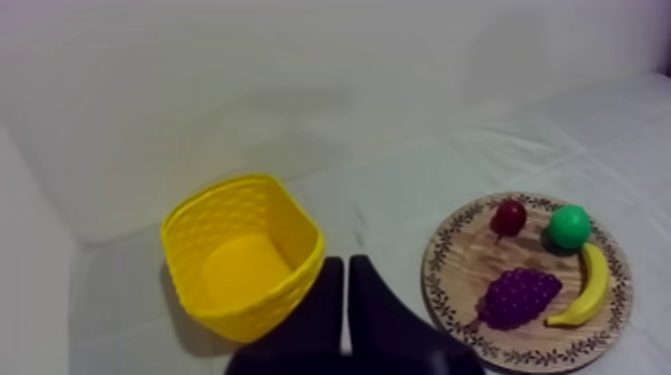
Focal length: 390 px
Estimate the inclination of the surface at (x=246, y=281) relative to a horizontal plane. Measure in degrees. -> 1
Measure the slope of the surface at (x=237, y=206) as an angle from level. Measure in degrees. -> 83
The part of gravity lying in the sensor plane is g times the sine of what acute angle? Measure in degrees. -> 51
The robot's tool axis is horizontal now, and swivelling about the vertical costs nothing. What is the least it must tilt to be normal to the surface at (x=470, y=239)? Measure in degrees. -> 79
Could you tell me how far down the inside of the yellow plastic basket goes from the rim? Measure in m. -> 0.11
